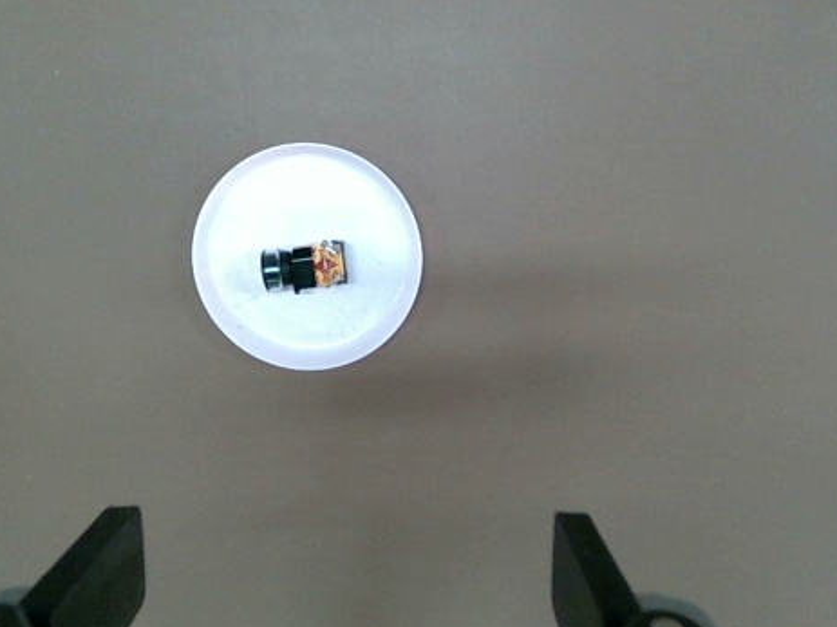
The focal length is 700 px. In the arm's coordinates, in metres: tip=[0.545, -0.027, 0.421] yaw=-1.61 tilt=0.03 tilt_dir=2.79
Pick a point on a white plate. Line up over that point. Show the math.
White plate: at (290, 196)
Spot straight below the gripper: (387, 272)
Error right in the picture ≈ -0.079 m
Error up in the picture ≈ 0.064 m
Picture right, in the arm's axes = (cos(yaw), sin(yaw)) = (cos(-1.61), sin(-1.61)) = (-0.039, -0.999)
Picture up, in the arm's axes = (-sin(yaw), cos(yaw)) = (0.999, -0.039)
Move = error right × picture right + error up × picture up = -0.079 × (-0.039, -0.999) + 0.064 × (0.999, -0.039) = (0.067, 0.076) m
Target = tip + move = (0.545, -0.027) + (0.067, 0.076) = (0.612, 0.049) m
Length of the move = √(0.067² + 0.076²) = 0.101 m
Lined up to begin with (within 0.02 m)? 0.101 ≥ 0.02, so no
